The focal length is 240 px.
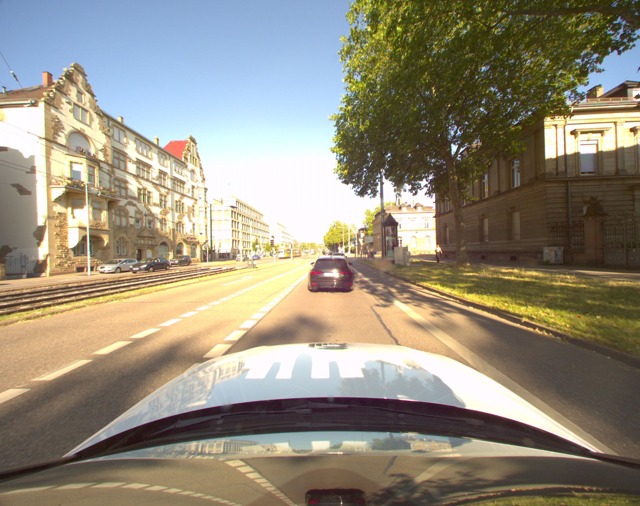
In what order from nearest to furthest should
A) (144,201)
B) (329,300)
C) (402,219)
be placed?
1. (329,300)
2. (144,201)
3. (402,219)

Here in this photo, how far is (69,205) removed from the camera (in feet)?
78.8

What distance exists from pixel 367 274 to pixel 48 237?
96.3ft

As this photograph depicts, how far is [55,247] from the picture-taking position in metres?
22.8

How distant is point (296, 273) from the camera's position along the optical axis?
17793 millimetres

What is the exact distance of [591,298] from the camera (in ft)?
19.1

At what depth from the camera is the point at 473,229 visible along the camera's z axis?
2296 centimetres

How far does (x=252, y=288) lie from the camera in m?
10.4

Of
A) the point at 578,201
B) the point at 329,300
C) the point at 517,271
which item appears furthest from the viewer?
the point at 578,201

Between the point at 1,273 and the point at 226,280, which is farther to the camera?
the point at 1,273

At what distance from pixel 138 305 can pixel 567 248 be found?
69.1 feet

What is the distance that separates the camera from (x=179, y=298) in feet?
26.5

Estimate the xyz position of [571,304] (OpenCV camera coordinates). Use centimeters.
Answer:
(565, 119, 547)

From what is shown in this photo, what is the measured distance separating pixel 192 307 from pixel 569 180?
2165 centimetres

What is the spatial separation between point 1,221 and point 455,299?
37629 millimetres

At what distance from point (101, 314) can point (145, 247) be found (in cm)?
3470

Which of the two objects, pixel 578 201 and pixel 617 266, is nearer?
pixel 617 266

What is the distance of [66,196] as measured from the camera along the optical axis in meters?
23.9

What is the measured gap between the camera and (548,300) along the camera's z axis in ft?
19.7

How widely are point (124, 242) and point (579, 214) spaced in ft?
147

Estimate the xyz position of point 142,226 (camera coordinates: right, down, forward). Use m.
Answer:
(-25.73, -3.52, 33.83)

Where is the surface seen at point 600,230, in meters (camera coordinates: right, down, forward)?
(14.31, -1.08, 12.41)
